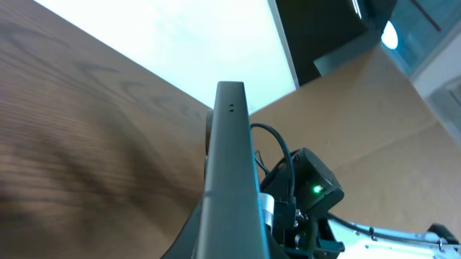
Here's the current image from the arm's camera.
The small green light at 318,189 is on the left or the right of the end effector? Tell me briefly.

Right, judging by the image.

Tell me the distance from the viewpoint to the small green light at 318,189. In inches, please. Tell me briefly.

It's about 9.4 inches away.

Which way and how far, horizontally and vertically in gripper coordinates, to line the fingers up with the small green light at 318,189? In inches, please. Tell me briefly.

Move 3.5 inches right and 3.4 inches down.

